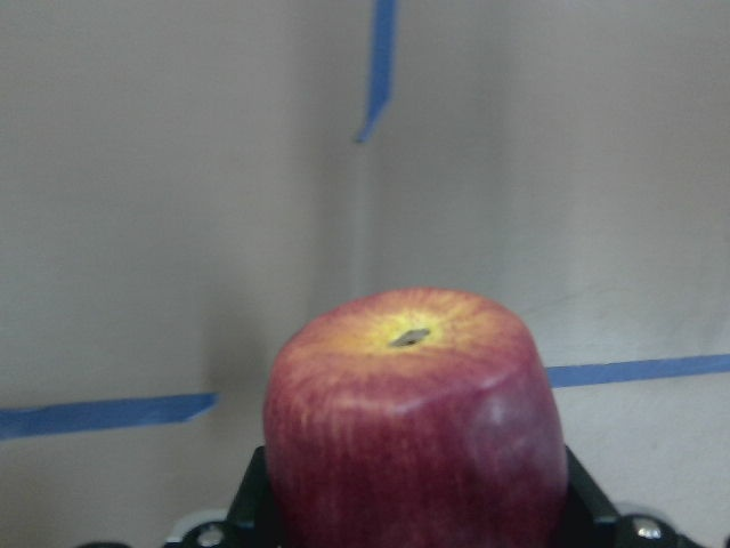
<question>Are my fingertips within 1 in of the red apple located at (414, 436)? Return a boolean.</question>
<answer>false</answer>
